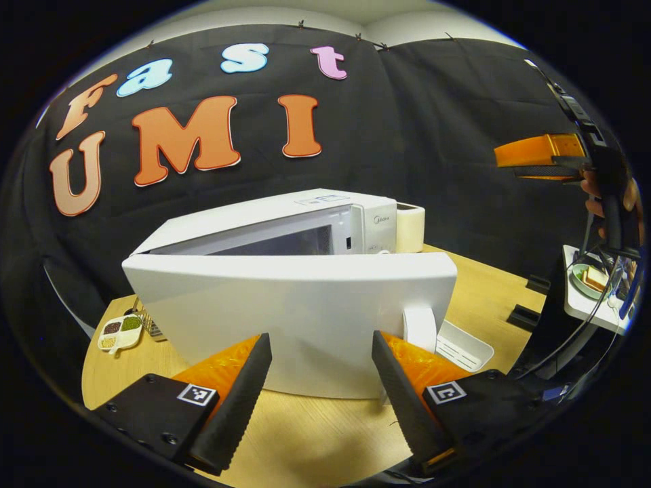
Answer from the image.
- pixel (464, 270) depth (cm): 51
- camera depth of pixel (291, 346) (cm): 17
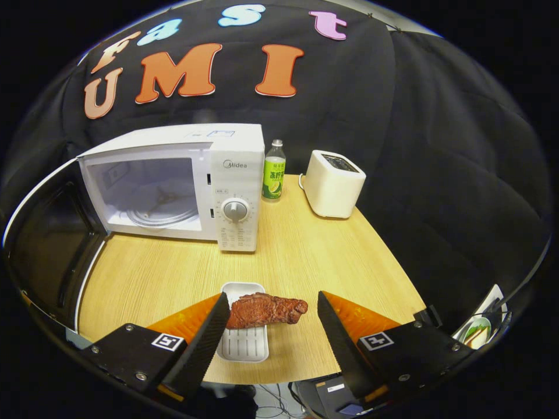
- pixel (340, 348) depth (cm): 7
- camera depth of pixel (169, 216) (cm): 39
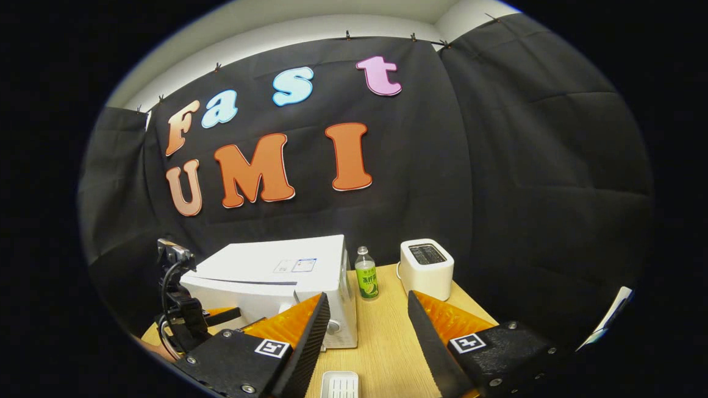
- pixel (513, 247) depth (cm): 55
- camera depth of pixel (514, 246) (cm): 55
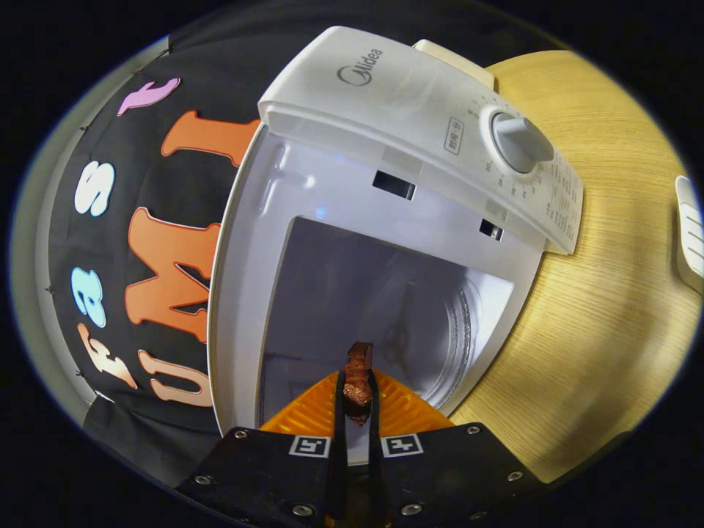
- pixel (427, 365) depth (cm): 23
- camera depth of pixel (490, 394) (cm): 18
